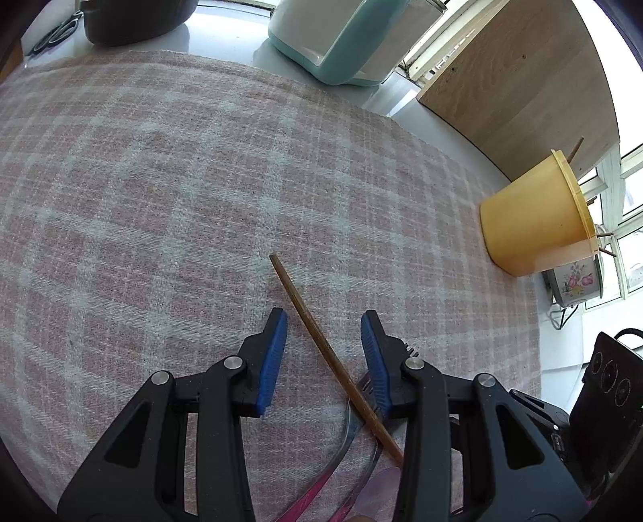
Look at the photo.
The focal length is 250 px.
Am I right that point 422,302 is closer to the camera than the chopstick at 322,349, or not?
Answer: nope
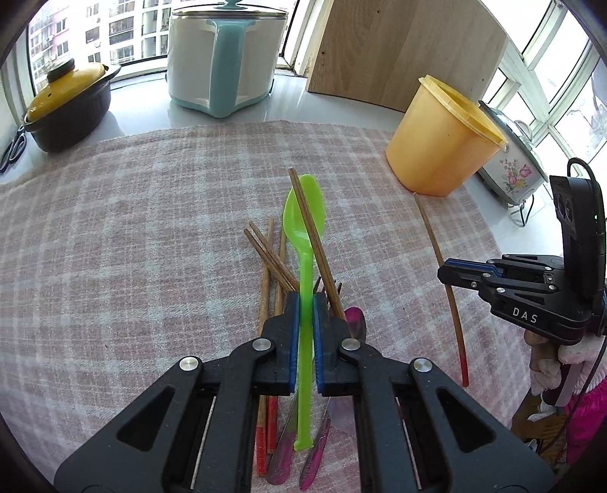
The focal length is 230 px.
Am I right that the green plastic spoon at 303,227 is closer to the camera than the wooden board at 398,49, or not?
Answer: yep
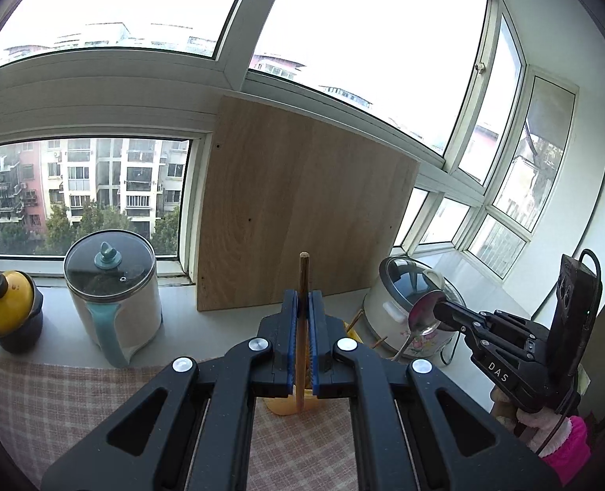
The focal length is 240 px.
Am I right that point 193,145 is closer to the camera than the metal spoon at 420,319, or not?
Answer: nope
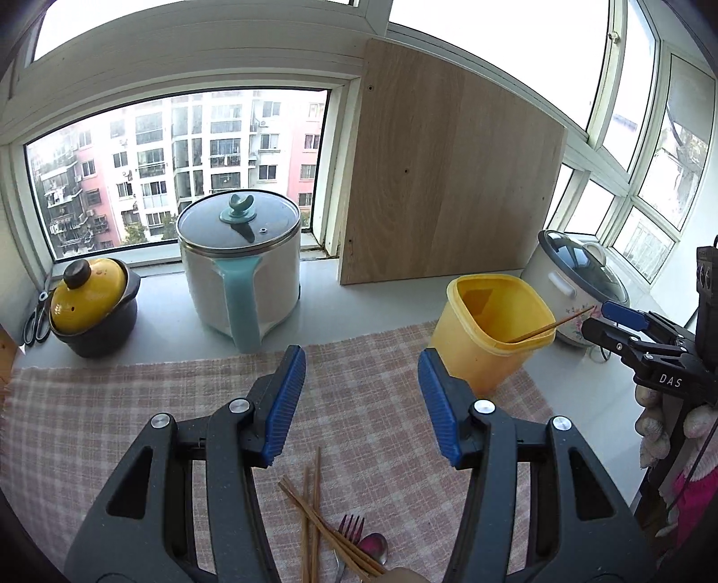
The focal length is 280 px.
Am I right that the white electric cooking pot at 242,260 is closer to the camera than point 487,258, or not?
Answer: yep
